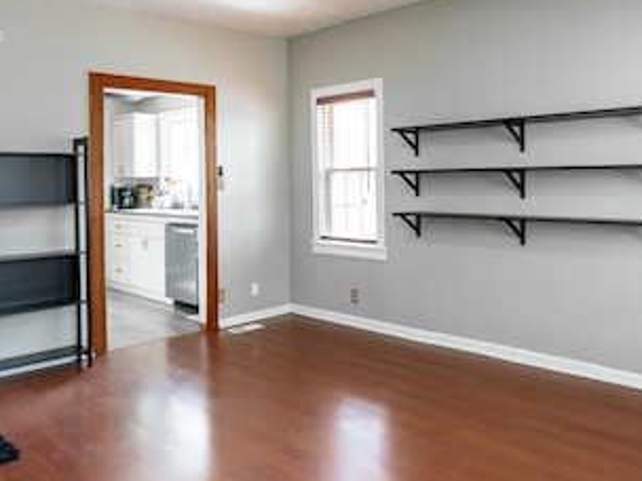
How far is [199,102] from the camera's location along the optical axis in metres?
5.64

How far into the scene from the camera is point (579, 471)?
2.85 m

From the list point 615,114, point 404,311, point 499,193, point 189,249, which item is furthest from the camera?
point 189,249

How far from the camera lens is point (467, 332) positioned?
4.74 metres

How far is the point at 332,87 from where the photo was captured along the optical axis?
18.3ft

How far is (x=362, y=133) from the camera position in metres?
5.46

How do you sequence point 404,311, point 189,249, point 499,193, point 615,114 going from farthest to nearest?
point 189,249, point 404,311, point 499,193, point 615,114

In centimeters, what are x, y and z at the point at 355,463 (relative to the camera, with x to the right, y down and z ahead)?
(17, 100, 304)

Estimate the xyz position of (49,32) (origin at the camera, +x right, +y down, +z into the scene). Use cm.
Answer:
(-192, -149, 456)

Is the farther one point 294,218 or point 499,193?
point 294,218

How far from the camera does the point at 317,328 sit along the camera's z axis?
562 centimetres

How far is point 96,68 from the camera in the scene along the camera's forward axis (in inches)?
188

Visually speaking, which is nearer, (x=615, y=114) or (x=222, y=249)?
(x=615, y=114)

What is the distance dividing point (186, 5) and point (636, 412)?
4075 millimetres

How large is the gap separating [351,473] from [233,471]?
530 millimetres

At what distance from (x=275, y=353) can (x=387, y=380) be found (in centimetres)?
104

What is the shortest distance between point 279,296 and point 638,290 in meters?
3.35

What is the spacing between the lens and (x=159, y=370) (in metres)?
4.57

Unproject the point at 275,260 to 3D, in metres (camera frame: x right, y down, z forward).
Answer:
(-0.41, 0.17, 6.11)

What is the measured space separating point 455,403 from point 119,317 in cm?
367

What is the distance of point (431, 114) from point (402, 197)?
71cm

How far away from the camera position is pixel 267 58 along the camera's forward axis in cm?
586

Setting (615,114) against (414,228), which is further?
(414,228)
